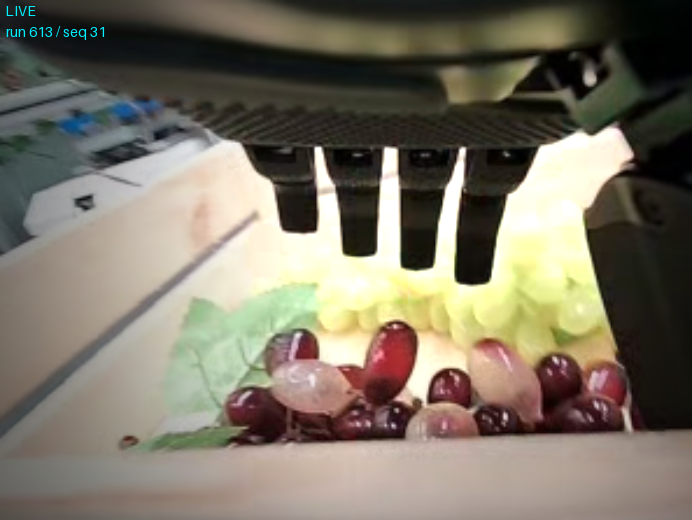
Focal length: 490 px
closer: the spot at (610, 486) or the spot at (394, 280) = spot at (610, 486)
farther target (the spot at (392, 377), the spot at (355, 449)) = spot at (392, 377)
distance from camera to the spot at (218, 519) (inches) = 2.7
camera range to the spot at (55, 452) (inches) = 9.7
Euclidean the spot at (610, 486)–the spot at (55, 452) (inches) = 10.5
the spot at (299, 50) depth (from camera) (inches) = 2.1
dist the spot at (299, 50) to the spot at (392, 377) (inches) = 6.0
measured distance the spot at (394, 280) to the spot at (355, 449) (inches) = 8.8
